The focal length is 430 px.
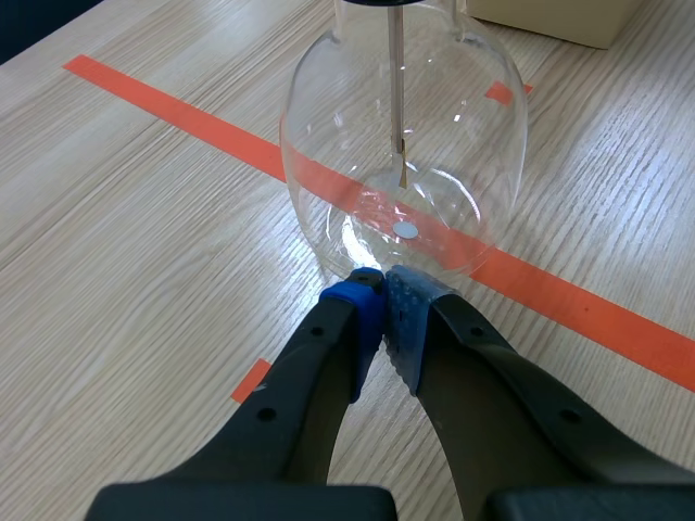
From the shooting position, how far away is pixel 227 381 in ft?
0.589

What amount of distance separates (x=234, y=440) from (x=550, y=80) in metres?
0.266

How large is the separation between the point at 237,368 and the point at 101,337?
0.239ft

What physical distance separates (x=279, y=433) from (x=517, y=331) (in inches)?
5.28

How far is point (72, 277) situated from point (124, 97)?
152mm

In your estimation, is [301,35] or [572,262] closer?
[572,262]

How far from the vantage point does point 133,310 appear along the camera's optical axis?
206mm

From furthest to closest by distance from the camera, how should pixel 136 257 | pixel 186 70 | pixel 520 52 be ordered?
pixel 186 70 → pixel 520 52 → pixel 136 257

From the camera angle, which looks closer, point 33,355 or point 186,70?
point 33,355

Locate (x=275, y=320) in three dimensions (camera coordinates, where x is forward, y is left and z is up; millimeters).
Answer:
(192, 34, -23)

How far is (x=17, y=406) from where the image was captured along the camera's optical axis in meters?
0.188

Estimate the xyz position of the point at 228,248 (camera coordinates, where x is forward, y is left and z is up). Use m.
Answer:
(0.217, 0.062, 0.011)

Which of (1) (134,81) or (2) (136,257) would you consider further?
(1) (134,81)

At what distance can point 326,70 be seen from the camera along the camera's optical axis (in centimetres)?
12.8

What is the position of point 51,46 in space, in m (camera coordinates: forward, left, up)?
(0.362, 0.257, 0.192)

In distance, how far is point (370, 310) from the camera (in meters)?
0.114

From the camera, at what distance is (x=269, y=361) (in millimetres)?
181

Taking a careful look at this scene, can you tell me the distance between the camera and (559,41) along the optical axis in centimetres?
26.6

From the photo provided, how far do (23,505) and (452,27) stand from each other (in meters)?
0.229

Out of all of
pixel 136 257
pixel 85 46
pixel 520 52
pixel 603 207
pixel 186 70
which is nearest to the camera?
pixel 603 207

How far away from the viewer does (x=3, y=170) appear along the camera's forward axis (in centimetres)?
28.0

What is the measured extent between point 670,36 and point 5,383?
40.4 centimetres

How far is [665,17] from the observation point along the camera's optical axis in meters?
0.262
